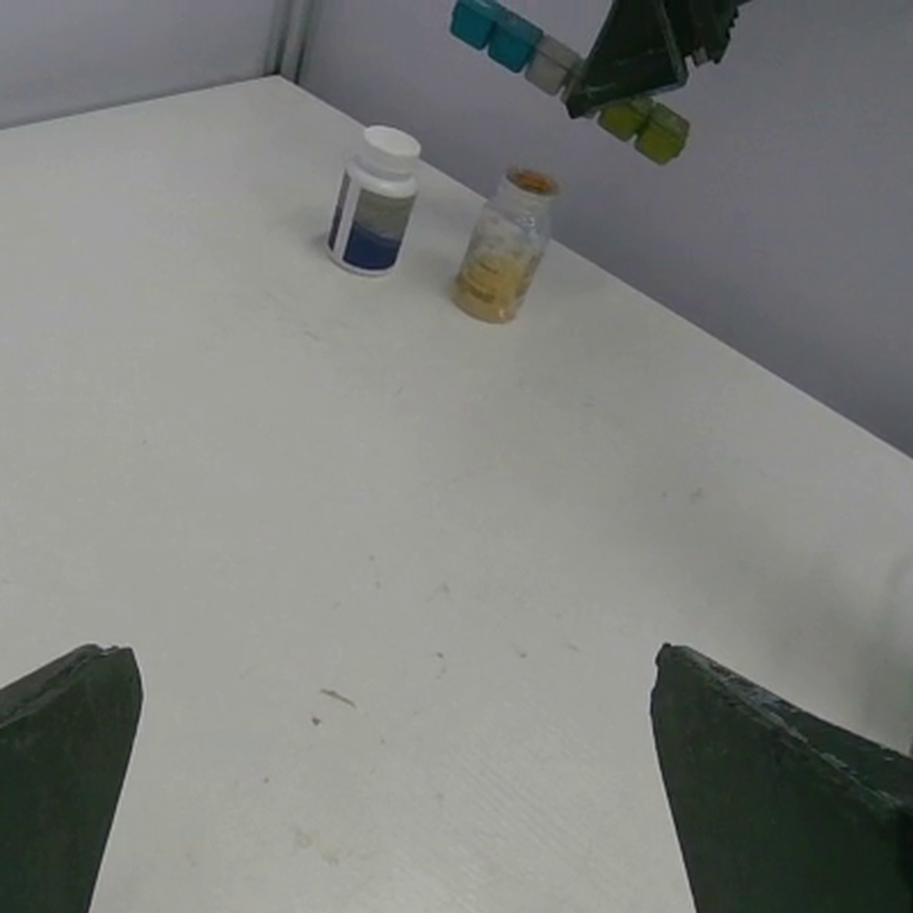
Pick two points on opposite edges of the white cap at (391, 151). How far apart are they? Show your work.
Actual size ≈ 3.7 cm
Edges: (362, 144), (418, 158)
Apparent size = √((418 - 362)² + (158 - 144)²) = 58 px
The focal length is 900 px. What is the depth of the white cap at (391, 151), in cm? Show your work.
Distance = focal length · actual size / apparent size = 900 · 3.7 / 58 = 57.4 cm
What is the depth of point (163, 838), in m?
0.328
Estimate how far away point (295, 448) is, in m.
0.488
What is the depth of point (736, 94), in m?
0.663
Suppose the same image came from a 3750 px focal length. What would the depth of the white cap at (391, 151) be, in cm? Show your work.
Distance = focal length · actual size / apparent size = 3750 · 3.7 / 58 = 239.2 cm
